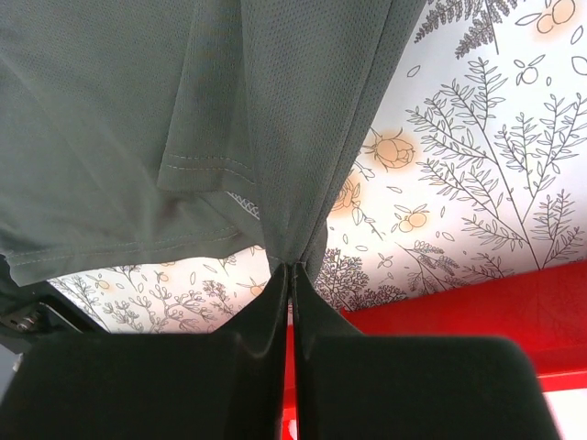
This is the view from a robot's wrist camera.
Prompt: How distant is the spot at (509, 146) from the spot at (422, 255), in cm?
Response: 7.7

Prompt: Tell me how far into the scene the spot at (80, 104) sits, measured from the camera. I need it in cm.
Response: 18.5

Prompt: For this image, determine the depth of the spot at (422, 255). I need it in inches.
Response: 8.6

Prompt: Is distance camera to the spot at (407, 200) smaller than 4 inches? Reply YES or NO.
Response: NO

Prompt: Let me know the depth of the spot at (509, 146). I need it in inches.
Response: 6.8

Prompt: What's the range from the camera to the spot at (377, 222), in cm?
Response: 20.9

